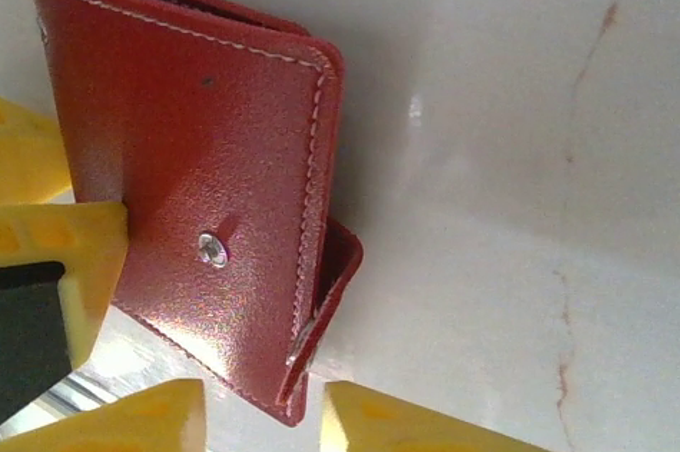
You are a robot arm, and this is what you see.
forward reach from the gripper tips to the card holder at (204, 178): 3.9 cm
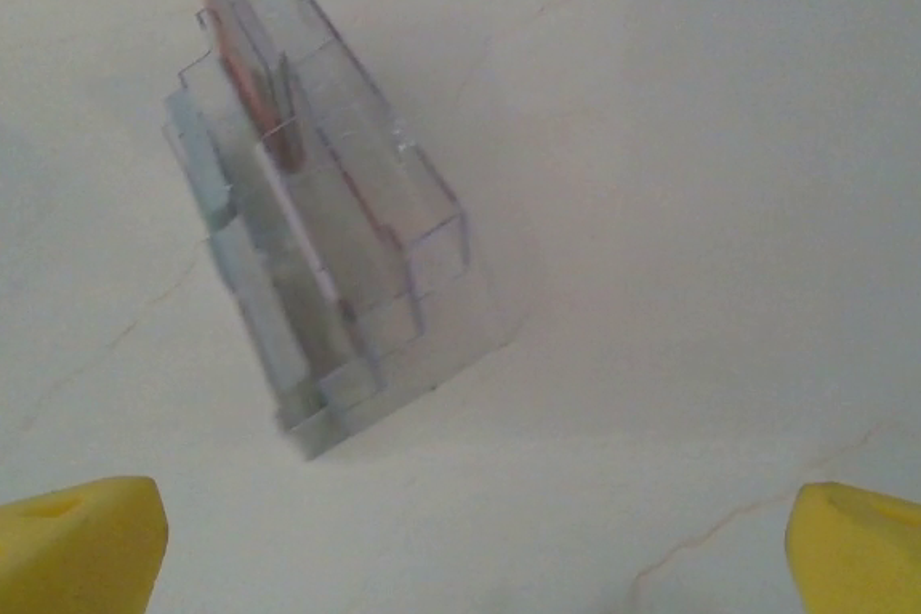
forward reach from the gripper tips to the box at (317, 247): 13.7 cm
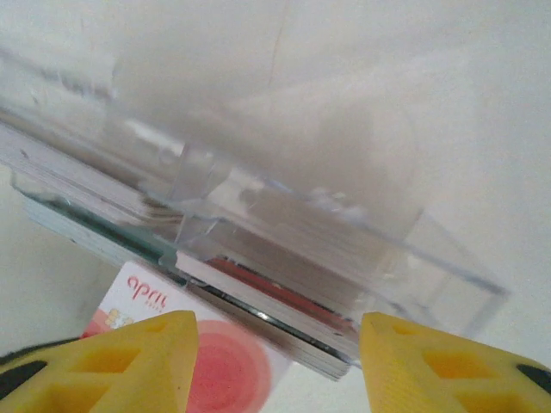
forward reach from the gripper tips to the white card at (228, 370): 2.5 cm
